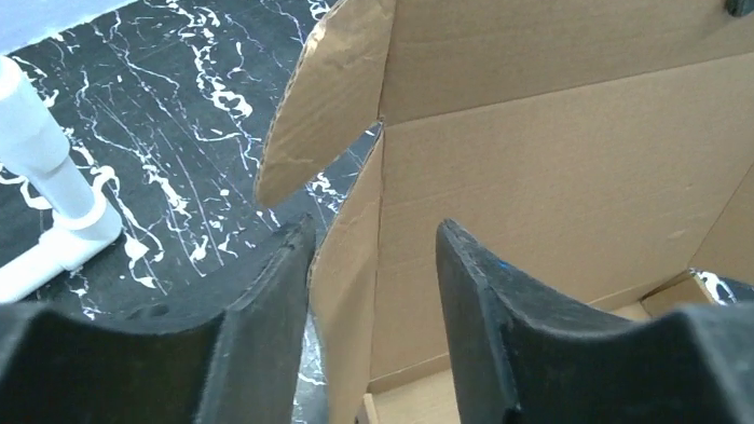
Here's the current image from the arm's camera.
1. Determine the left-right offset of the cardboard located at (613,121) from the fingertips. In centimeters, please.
Best guess: 10.0 centimeters to the right.
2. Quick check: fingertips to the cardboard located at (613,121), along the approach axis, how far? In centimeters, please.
Looks like 5.8 centimeters.
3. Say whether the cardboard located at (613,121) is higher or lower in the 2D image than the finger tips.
In the 2D image, the cardboard located at (613,121) appears higher than the finger tips.
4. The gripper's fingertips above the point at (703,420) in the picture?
Yes.
